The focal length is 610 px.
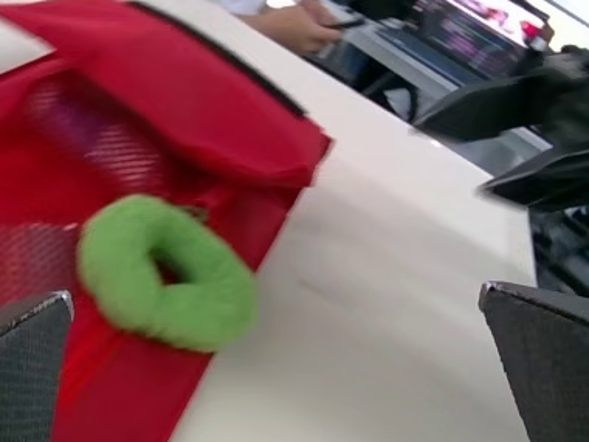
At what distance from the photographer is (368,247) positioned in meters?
0.405

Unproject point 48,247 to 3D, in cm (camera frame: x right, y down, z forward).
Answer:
(-9.8, 1.0, 23.3)

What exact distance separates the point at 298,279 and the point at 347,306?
0.031 m

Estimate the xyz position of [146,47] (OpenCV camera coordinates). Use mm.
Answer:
(-73, -86, 299)

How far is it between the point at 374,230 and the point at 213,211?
17.0cm

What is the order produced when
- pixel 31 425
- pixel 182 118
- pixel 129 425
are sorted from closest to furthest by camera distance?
1. pixel 31 425
2. pixel 129 425
3. pixel 182 118

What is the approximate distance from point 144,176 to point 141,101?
0.118 ft

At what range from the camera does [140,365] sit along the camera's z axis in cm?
21.5

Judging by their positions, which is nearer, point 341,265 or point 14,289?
point 14,289

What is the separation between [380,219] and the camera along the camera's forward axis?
1.493ft

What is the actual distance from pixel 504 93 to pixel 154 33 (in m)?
0.177

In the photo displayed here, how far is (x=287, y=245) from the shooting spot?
354mm

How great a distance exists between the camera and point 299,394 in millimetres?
259

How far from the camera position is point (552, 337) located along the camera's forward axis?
8.7 cm

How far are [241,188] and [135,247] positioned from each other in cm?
9.4

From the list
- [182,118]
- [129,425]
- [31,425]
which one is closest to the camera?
[31,425]

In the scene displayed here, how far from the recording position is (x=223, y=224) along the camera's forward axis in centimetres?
30.7

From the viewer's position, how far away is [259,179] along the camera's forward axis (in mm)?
289

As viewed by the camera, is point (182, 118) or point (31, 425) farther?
point (182, 118)

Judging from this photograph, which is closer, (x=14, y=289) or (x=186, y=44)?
(x=14, y=289)

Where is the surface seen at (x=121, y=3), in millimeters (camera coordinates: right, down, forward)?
(-99, -124, 345)

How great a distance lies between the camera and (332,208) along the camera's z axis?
42.7 centimetres
